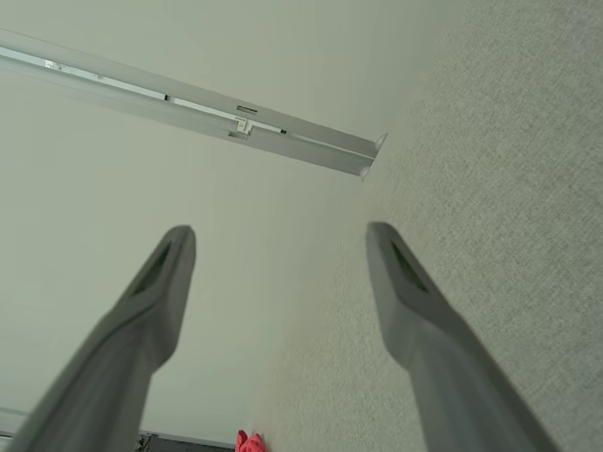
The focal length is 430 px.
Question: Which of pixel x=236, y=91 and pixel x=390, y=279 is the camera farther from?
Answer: pixel x=236, y=91

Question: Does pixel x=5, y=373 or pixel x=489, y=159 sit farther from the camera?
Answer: pixel x=5, y=373

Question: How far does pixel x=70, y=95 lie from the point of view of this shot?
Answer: approximately 70.4 cm

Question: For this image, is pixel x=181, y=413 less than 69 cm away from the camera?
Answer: nope

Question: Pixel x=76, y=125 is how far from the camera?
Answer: approximately 74.2 cm

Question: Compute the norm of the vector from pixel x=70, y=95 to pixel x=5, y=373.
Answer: approximately 86.9 cm

